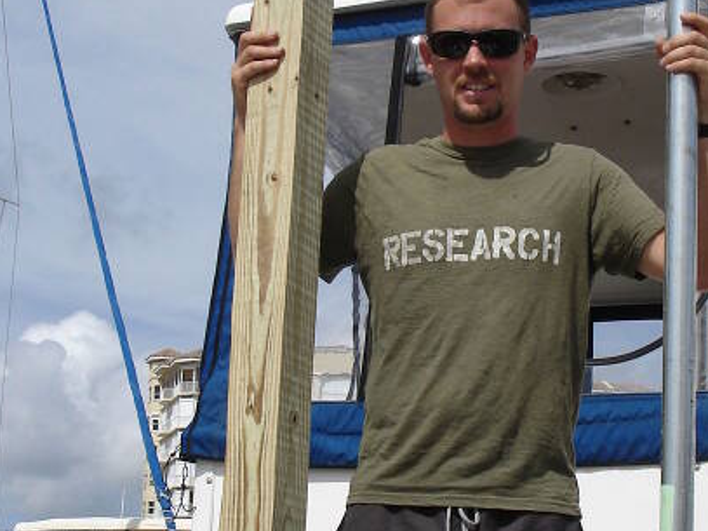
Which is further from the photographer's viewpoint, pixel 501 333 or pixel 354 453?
pixel 354 453

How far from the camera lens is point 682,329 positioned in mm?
2492

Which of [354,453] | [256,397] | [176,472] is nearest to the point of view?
[256,397]

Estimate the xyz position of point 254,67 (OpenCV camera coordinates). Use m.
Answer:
(-0.18, -0.36, 2.58)

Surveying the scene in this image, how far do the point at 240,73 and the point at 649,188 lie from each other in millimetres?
4540

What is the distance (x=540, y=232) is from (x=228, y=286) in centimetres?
243

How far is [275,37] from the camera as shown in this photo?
2.59m

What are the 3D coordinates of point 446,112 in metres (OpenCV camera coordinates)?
(0.19, -0.31, 2.90)

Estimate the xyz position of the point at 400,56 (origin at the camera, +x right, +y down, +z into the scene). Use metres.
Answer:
(0.16, -0.72, 4.95)

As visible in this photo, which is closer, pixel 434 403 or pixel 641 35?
pixel 434 403

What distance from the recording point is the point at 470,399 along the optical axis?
8.69 feet

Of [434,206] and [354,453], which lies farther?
[354,453]

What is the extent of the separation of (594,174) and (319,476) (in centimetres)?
203

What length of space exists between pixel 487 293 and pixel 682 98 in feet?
1.69

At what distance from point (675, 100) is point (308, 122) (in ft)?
2.23

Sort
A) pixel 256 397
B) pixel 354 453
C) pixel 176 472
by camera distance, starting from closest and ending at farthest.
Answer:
pixel 256 397 < pixel 354 453 < pixel 176 472

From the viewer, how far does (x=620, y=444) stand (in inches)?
164

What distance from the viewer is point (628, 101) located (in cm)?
604

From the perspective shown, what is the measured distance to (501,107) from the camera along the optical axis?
283 cm

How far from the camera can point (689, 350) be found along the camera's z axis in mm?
2507

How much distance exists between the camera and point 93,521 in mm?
25404

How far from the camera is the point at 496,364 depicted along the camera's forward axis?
266 centimetres

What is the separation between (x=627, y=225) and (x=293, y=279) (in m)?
0.70
